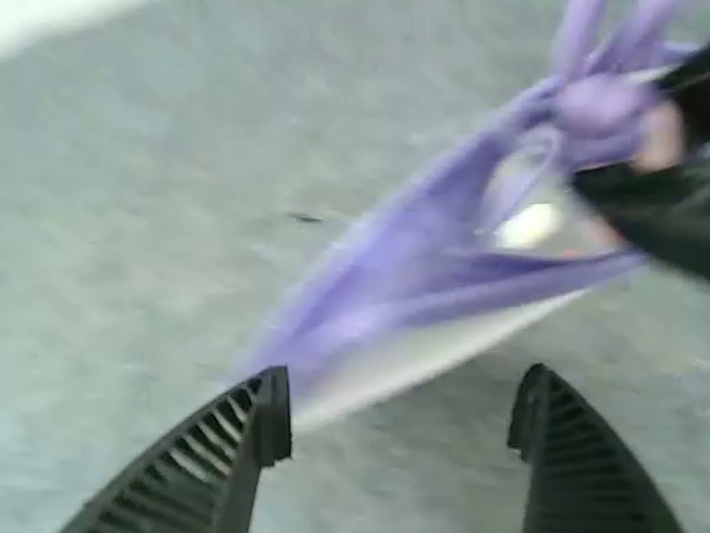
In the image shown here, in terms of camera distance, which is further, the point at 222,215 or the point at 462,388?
the point at 222,215

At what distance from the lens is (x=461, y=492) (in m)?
0.303

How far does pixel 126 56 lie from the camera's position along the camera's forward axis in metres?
0.437

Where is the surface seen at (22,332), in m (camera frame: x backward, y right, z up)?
(-0.361, -0.199, -0.039)

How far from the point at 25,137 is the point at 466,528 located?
1.220ft

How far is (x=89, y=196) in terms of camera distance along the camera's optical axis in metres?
0.394

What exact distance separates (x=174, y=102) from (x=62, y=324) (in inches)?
6.50

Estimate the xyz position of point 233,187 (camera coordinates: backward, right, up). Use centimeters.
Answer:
(-38.7, -7.6, 5.0)

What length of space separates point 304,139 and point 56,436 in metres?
0.229

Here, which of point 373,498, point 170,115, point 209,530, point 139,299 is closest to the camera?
point 209,530

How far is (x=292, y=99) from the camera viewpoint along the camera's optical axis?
1.344ft

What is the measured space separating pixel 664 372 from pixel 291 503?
0.198 metres

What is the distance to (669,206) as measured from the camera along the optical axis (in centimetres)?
11.3

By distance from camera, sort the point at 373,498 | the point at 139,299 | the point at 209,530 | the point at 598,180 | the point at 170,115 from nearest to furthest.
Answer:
the point at 209,530
the point at 598,180
the point at 373,498
the point at 139,299
the point at 170,115

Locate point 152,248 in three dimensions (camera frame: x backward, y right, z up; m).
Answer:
(-0.375, -0.124, 0.011)

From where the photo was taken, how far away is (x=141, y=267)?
0.370 m

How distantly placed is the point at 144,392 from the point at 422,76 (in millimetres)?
261

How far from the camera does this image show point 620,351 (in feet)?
1.063

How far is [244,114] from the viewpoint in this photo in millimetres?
408

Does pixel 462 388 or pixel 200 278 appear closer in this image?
pixel 462 388

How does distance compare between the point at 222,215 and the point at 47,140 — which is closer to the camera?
the point at 222,215

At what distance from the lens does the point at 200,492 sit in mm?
92

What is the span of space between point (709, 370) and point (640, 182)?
241mm
